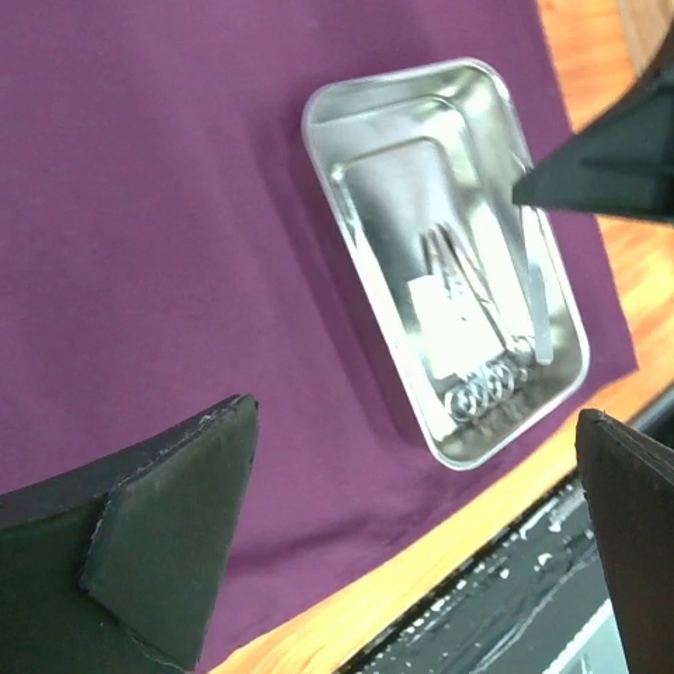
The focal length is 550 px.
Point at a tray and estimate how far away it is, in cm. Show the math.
Position in the image: (417, 150)
Edge pixels: (390, 75), (526, 428)
Apparent span = √((526 - 390)² + (428 - 75)²) = 378 px
True span ≈ 24.0 cm
Distance from the camera = focal length · true span / apparent span = 550 · 24.0 / 378 = 34.9 cm
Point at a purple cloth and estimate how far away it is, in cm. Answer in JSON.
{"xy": [152, 273], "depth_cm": 28.4}
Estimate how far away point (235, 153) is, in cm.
31.0
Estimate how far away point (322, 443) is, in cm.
33.5
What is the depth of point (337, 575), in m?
0.322
